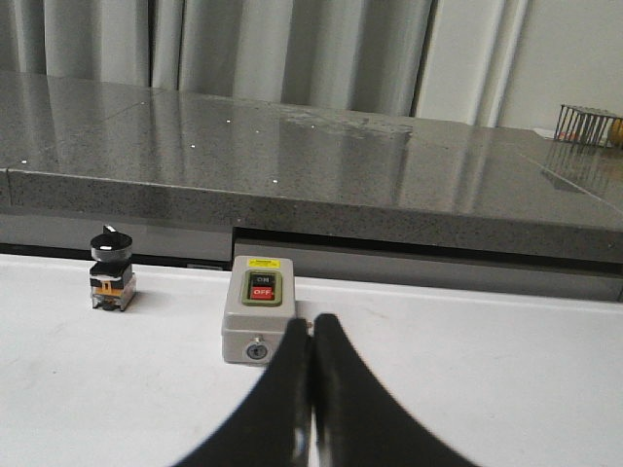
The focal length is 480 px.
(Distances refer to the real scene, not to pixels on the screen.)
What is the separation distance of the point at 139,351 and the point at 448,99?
3.079 ft

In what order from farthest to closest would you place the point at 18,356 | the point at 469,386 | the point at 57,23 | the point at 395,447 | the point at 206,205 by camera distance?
the point at 57,23, the point at 206,205, the point at 469,386, the point at 18,356, the point at 395,447

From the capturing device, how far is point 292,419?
71mm

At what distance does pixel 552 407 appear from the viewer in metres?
0.397

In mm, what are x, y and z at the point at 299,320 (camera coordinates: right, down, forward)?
(-2, 22, 108)

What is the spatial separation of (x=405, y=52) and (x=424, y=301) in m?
0.730

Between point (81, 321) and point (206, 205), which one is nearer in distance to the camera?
point (81, 321)

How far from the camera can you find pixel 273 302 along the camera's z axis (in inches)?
15.58

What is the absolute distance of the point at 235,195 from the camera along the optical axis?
498 millimetres

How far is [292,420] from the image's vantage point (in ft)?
0.233

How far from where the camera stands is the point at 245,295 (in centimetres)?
40.2

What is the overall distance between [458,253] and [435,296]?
5.7cm

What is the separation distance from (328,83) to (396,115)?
17.7 cm

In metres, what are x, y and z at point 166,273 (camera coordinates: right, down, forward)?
(-0.153, 0.056, 0.518)

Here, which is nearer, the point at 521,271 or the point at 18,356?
the point at 18,356

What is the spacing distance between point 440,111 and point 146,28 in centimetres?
67.5

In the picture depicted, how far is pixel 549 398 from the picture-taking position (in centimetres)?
40.5

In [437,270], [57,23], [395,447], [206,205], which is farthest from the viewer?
[57,23]

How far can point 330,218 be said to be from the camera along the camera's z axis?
20.15 inches

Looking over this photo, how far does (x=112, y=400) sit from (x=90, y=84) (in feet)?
2.785

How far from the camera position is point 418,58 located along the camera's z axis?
1090 millimetres

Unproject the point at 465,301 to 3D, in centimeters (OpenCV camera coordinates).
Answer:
(17.8, 8.9, 54.4)

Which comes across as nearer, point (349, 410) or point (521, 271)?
point (349, 410)
